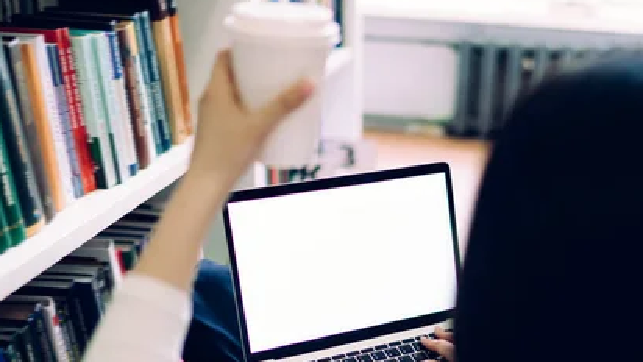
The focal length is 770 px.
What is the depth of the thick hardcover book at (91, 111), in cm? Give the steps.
Edges: (81, 34), (109, 187)
True span ≈ 21.8 cm
Span in the image = √((109 − 81)² + (187 − 34)²) = 156 px
Depth = focal length × true span / span in the image = 770 × 21.8 / 156 = 107.6 cm
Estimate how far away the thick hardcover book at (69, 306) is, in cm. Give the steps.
Edges: (18, 289), (81, 354)
True span ≈ 12.8 cm
Span in the image = √((81 − 18)² + (354 − 289)²) = 91 px
Depth = focal length × true span / span in the image = 770 × 12.8 / 91 = 108.3 cm
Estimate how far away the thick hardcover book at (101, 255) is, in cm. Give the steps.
Edges: (77, 248), (119, 281)
True span ≈ 8.1 cm
Span in the image = √((119 − 77)² + (281 − 248)²) = 53 px
Depth = focal length × true span / span in the image = 770 × 8.1 / 53 = 117.7 cm
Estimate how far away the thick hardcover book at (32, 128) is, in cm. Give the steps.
Edges: (16, 37), (56, 213)
True span ≈ 21.7 cm
Span in the image = √((56 − 16)² + (213 − 37)²) = 180 px
Depth = focal length × true span / span in the image = 770 × 21.7 / 180 = 92.8 cm
